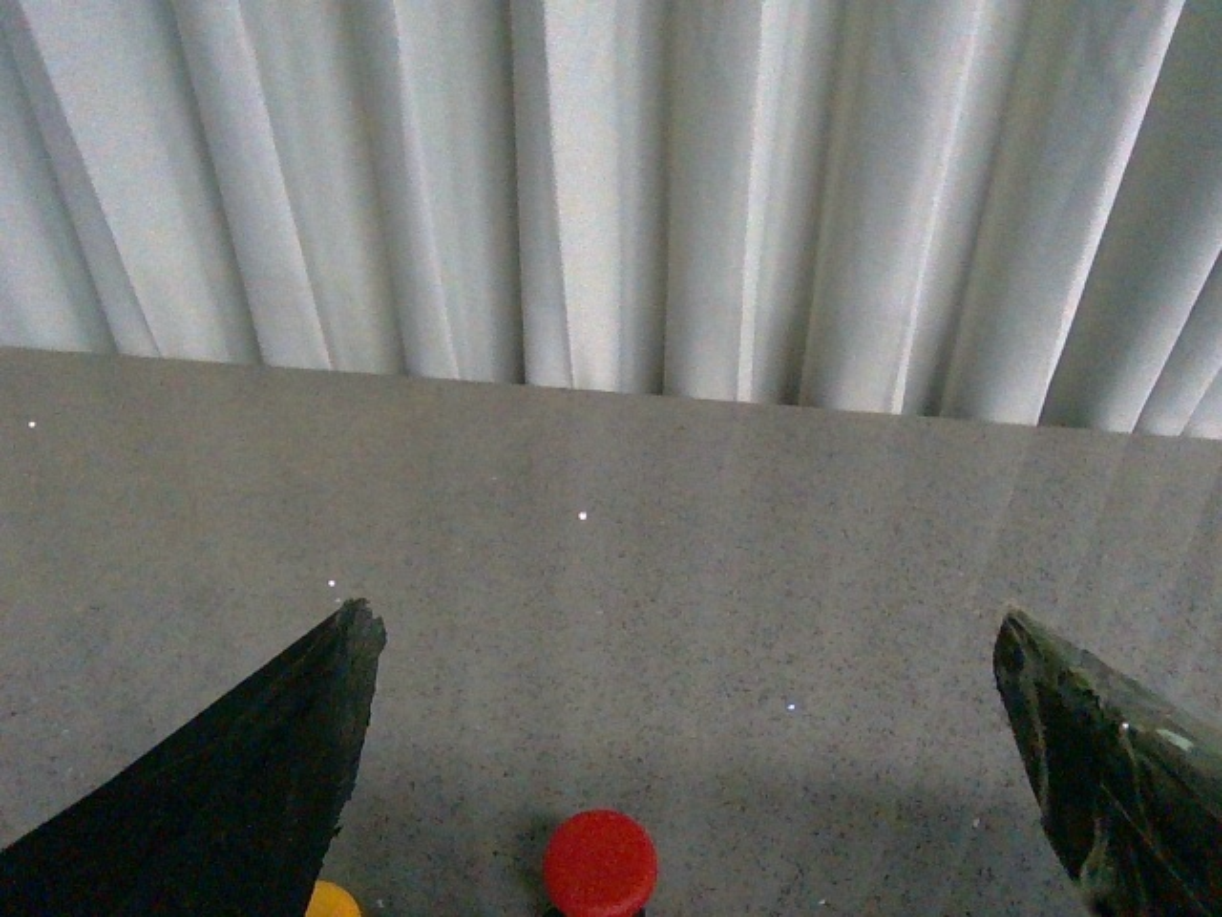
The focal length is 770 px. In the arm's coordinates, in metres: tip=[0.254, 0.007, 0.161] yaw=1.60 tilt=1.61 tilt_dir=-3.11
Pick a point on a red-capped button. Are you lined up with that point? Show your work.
Red-capped button: pixel (602, 866)
Where the gripper would land if lowered straight down: below the image
Error right in the image: about -0.007 m
Error up in the image: about 0.080 m
Image right, in the arm's axes = (cos(yaw), sin(yaw)) = (cos(1.60), sin(1.60)) = (-0.029, 1.000)
Image up, in the arm's axes = (-sin(yaw), cos(yaw)) = (-1.000, -0.029)
Move = error right * image right + error up * image up = -0.007 * (-0.029, 1.000) + 0.080 * (-1.000, -0.029) = (-0.080, -0.009) m
Target = tip + move = (0.254, 0.007) + (-0.080, -0.009) = (0.174, -0.002) m
Distance to move = sqrt((-0.080)^2 + (-0.009)^2) = 0.081 m
Lined up (within 0.02 m)? 0.081 >= 0.02, so no
